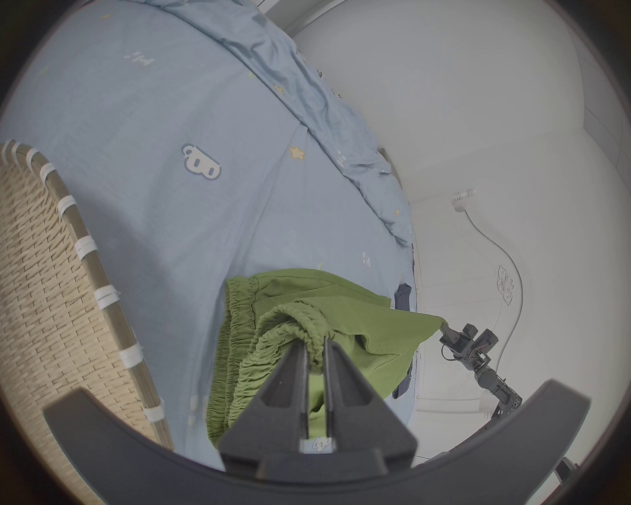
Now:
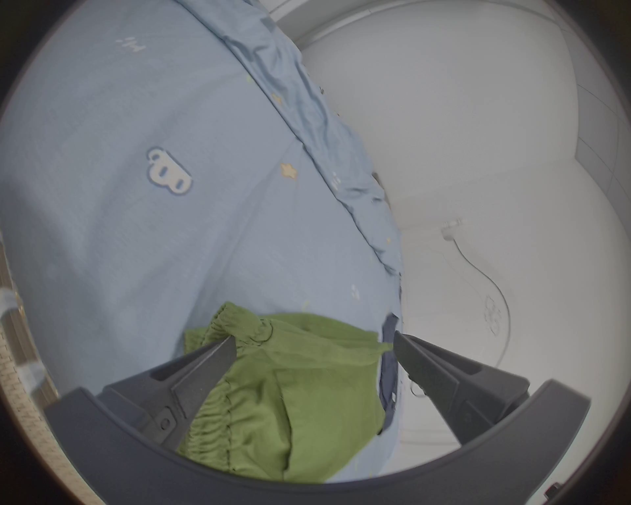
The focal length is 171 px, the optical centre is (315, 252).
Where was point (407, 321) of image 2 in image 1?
[421, 291]
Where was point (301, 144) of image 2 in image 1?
[305, 128]
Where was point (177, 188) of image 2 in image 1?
[210, 175]
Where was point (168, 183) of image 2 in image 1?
[202, 171]
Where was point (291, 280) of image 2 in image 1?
[307, 244]
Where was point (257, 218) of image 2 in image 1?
[274, 194]
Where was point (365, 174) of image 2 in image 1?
[370, 150]
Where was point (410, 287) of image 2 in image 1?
[423, 259]
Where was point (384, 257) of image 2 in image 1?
[394, 229]
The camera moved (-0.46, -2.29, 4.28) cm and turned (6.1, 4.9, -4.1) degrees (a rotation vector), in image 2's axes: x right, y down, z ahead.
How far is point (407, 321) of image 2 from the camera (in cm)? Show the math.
In image 1: (421, 291)
Lens distortion: too large to triangulate
Depth ≈ 92.7 cm
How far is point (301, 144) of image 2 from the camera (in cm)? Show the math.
In image 1: (305, 128)
Lens distortion: too large to triangulate
Depth ≈ 33.6 cm
